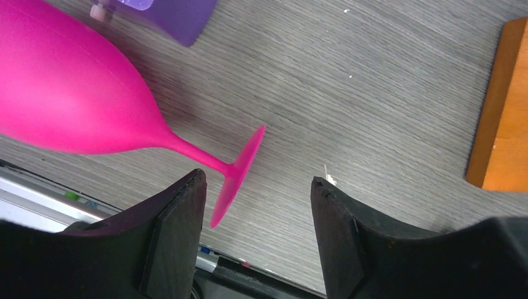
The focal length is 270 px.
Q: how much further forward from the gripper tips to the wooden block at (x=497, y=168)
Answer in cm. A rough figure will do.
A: 3 centimetres
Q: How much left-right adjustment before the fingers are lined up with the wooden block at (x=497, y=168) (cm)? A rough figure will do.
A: Right: 18 centimetres
